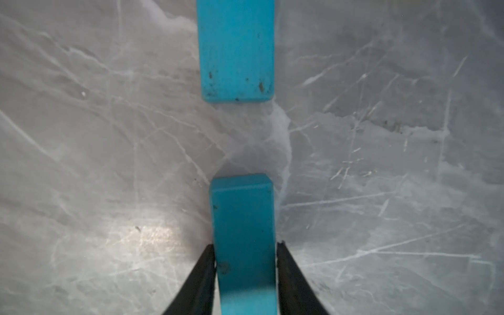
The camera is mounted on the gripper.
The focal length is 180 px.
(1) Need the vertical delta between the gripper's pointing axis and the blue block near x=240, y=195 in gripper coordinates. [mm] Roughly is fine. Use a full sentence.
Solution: Looking through the wrist camera, the vertical separation between the gripper's forward line and the blue block near x=240, y=195 is 38mm up.
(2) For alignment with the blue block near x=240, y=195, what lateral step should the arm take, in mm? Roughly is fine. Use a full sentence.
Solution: The sideways correction needed to align the end effector with the blue block near x=240, y=195 is 3mm left.
